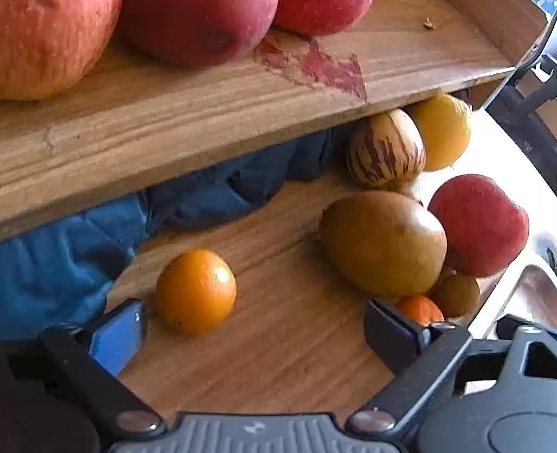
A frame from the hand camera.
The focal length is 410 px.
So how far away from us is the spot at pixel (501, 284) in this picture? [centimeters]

approx. 24.1cm

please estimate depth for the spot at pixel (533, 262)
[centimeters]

approx. 26.6cm

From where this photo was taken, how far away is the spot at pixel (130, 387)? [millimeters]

approx. 146mm

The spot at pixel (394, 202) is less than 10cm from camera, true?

no

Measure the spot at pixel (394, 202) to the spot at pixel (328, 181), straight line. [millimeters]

approx. 65mm

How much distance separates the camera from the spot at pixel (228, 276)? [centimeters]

approx. 15.9cm

